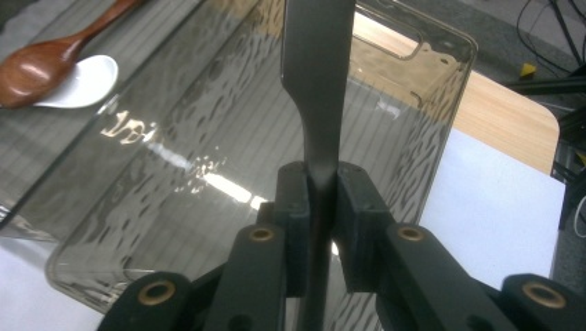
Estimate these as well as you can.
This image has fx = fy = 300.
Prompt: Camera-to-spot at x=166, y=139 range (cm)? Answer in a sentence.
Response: From where the picture was taken, the spot at x=166, y=139 is about 18.1 cm away.

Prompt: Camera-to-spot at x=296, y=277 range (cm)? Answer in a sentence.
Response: From where the picture was taken, the spot at x=296, y=277 is about 7.5 cm away.

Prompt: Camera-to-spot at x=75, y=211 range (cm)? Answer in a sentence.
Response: From where the picture was taken, the spot at x=75, y=211 is about 18.4 cm away.

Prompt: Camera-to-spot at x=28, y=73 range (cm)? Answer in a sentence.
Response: From where the picture was taken, the spot at x=28, y=73 is about 21.9 cm away.

